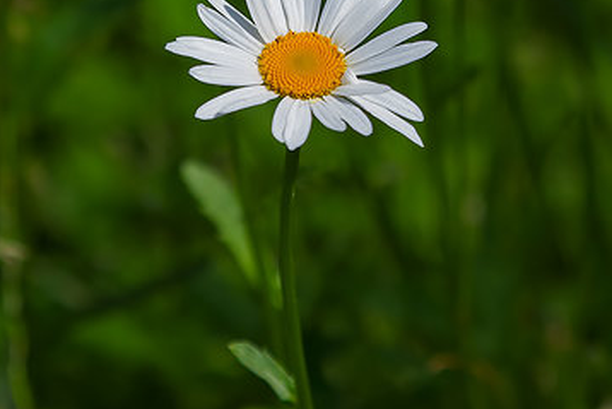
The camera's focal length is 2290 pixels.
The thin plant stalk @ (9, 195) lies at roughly 19.0 inches from the camera.
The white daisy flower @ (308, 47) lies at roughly 15.1 inches from the camera.
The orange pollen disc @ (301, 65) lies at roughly 14.9 inches from the camera.
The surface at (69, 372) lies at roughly 22.1 inches from the camera.
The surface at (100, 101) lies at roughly 24.7 inches from the camera.
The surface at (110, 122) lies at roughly 24.7 inches from the camera.
